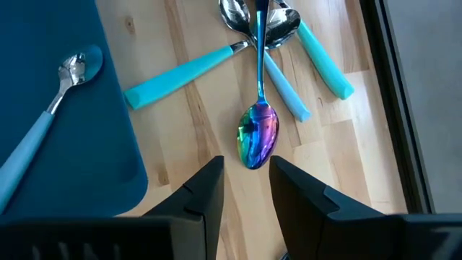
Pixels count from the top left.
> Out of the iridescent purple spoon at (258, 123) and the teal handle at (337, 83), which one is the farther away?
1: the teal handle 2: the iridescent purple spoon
1
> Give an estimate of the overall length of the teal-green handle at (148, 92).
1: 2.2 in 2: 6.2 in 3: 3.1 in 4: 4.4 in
4
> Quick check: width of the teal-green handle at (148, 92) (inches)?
0.6 in
